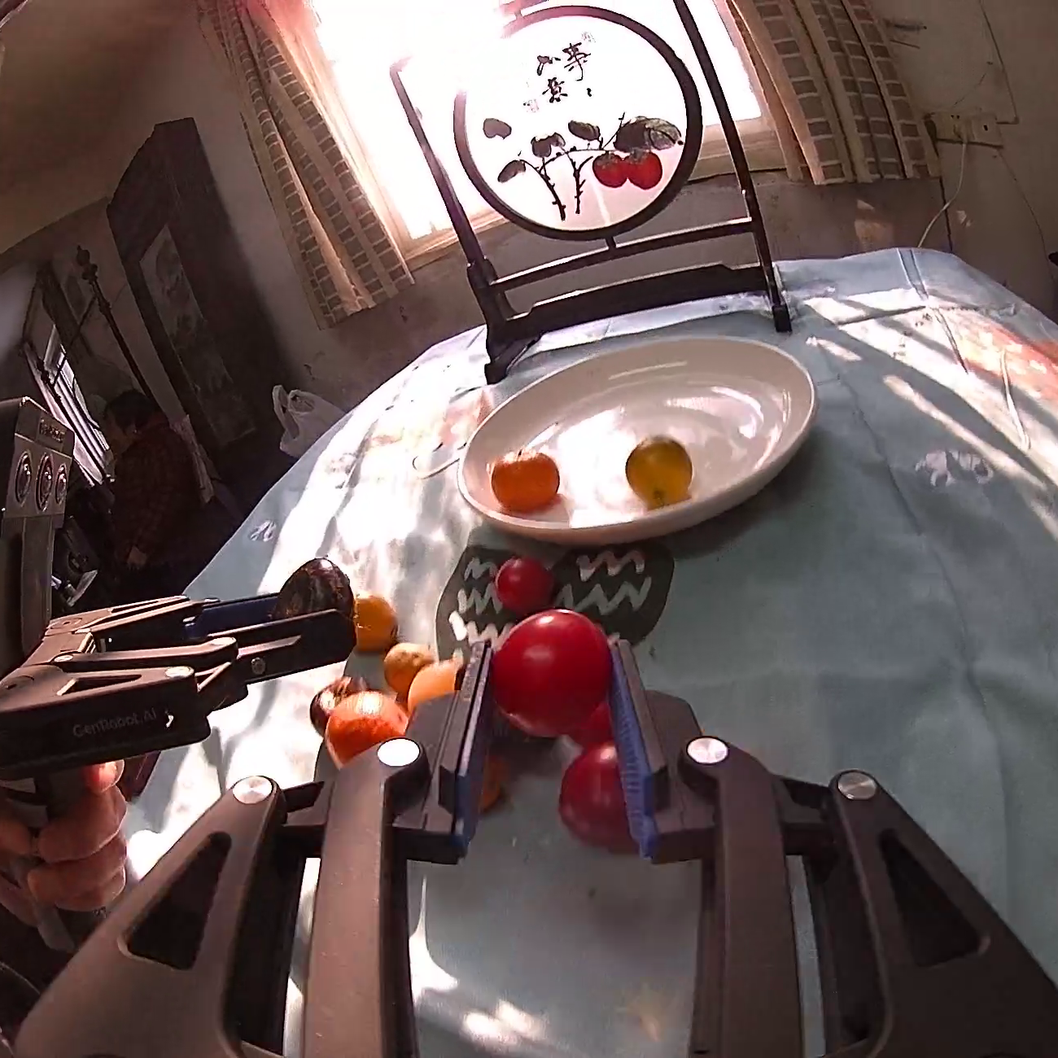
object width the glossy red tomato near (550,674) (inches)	1.2
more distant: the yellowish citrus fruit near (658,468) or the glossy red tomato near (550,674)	yellowish citrus fruit
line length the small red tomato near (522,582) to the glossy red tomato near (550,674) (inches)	6.2
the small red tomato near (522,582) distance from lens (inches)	10.4
